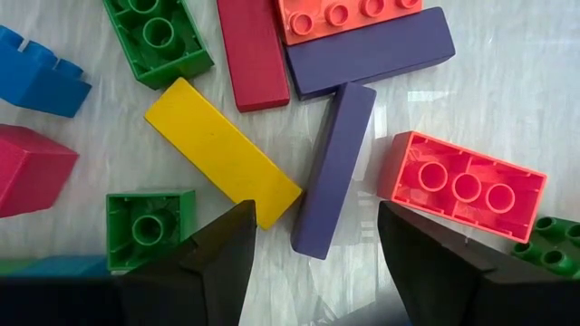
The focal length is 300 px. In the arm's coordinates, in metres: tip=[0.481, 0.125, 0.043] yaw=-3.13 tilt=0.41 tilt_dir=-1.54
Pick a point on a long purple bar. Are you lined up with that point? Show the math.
Long purple bar: at (331, 170)
Going straight down, the gripper lands at: (313, 208)
Error right in the picture ≈ 0.008 m
Error up in the picture ≈ 0.017 m
Picture right, in the arm's axes = (cos(yaw), sin(yaw)) = (cos(-3.13), sin(-3.13)) = (-1.000, -0.012)
Picture up, in the arm's axes = (-sin(yaw), cos(yaw)) = (0.012, -1.000)
Move = error right × picture right + error up × picture up = 0.008 × (-1.000, -0.012) + 0.017 × (0.012, -1.000) = (-0.008, -0.017) m
Target = tip + move = (0.481, 0.125) + (-0.008, -0.017) = (0.473, 0.108) m
Length of the move = √((-0.008)² + (-0.017)²) = 0.019 m
Lined up (within 0.02 m)? 0.019 < 0.02, so yes
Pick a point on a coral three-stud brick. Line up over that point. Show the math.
Coral three-stud brick: at (465, 185)
Going straight down, the gripper lands at: (313, 208)
Error right in the picture ≈ 0.070 m
Error up in the picture ≈ 0.010 m
Picture right, in the arm's axes = (cos(yaw), sin(yaw)) = (cos(-3.13), sin(-3.13)) = (-1.000, -0.012)
Picture up, in the arm's axes = (-sin(yaw), cos(yaw)) = (0.012, -1.000)
Move = error right × picture right + error up × picture up = 0.070 × (-1.000, -0.012) + 0.010 × (0.012, -1.000) = (-0.070, -0.011) m
Target = tip + move = (0.481, 0.125) + (-0.070, -0.011) = (0.411, 0.114) m
Length of the move = √((-0.070)² + (-0.011)²) = 0.071 m
Lined up already (within 0.02 m)? 0.071 ≥ 0.02, so no
